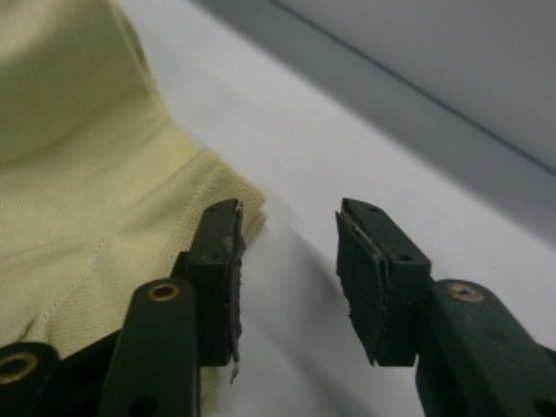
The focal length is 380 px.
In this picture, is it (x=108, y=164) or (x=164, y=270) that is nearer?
(x=164, y=270)

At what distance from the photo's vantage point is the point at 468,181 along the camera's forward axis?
0.461 ft

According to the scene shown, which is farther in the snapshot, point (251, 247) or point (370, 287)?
point (251, 247)

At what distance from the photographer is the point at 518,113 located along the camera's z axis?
13.4cm

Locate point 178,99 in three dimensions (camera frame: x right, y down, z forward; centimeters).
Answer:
(-4.2, -4.6, 15.6)

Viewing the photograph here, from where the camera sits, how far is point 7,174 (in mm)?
119

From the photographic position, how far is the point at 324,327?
0.111 meters

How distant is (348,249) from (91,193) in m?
0.081

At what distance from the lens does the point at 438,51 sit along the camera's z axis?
141 mm

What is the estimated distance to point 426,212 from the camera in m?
0.133

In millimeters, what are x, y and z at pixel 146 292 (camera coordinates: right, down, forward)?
(-23, 15, 64)

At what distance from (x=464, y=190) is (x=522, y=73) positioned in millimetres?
41

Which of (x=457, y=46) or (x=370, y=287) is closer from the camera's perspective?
(x=370, y=287)

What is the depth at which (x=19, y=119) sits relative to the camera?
0.113 meters

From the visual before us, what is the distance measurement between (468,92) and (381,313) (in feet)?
0.356

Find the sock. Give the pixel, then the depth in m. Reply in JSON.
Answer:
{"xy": [54, 164], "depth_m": 0.124}

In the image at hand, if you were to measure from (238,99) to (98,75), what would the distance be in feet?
0.186

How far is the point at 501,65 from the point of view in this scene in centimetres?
12.7
